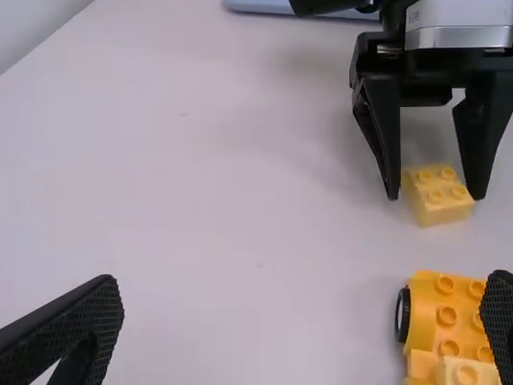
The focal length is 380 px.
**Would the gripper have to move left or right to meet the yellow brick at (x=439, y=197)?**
Hmm, right.

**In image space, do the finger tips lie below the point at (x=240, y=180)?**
Yes.

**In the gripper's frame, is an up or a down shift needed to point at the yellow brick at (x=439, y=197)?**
The gripper should go down.

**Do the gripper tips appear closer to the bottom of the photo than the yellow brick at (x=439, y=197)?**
Yes.

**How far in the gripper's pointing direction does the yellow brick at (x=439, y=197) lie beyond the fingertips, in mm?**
It's 132mm.

